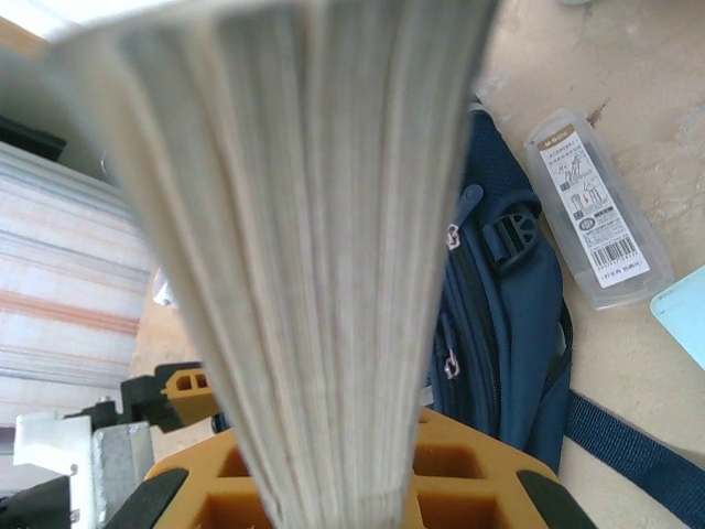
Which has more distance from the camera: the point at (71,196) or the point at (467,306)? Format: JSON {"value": "point at (71,196)"}
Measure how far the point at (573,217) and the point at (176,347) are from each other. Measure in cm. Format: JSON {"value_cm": 58.4}
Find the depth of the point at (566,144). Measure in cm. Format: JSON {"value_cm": 27.5}
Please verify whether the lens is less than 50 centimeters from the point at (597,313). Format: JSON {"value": true}
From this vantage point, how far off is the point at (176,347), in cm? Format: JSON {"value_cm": 65.1}
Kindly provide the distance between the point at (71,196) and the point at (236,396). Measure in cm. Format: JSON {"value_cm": 92.8}
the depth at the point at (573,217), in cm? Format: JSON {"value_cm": 25.5}
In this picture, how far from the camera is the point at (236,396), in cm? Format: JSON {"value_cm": 5.2}
